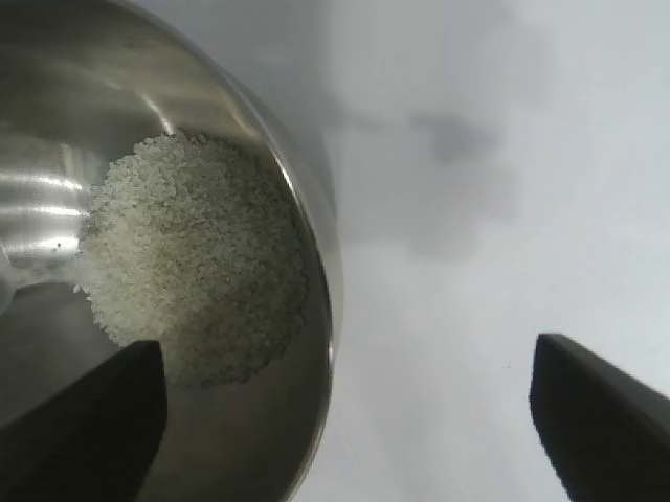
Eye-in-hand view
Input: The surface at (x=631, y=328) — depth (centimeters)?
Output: 20.5cm
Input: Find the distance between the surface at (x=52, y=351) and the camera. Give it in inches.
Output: 10.0in
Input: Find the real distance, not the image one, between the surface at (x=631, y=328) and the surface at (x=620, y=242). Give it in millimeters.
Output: 34mm
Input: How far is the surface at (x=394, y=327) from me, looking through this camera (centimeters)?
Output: 23.3cm
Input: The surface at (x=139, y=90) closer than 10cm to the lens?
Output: No
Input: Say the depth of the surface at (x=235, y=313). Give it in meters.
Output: 0.255m
